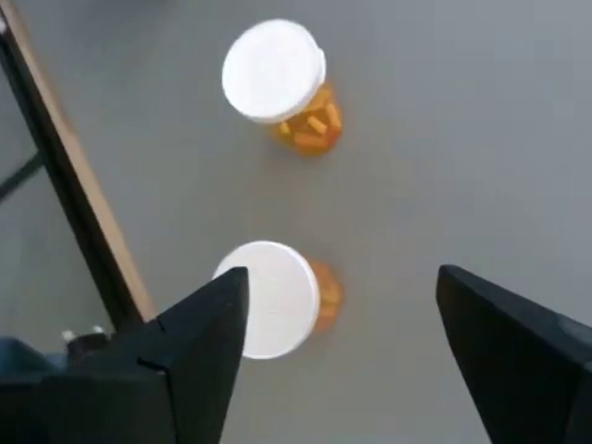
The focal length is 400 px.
In the wrist camera, up or down from the end effector centerline, how far is the white cap near x=274, y=62 in m? Reply in plain English. -> Target offset 0.059 m up.
How far should the hand move laterally to line up with the white cap near x=274, y=62 in m? Reply in plain English. -> 0.026 m to the left, roughly.
Looking down the gripper's axis, how far ahead of the tips is the white cap near x=274, y=62 in m? Reply in plain English. -> 0.084 m along the approach axis.
